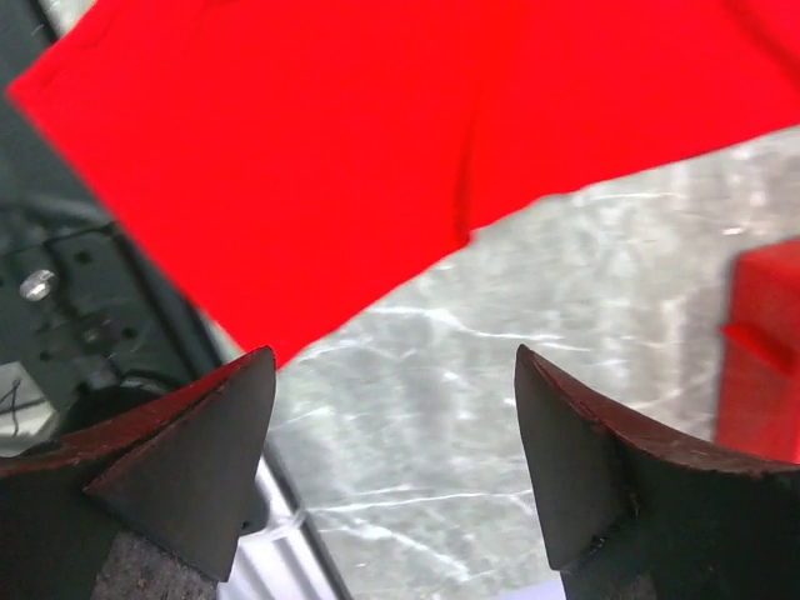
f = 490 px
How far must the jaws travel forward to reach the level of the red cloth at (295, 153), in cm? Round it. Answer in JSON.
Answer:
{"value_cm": 10}
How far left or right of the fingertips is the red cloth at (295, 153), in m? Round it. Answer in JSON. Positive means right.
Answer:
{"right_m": -0.05}
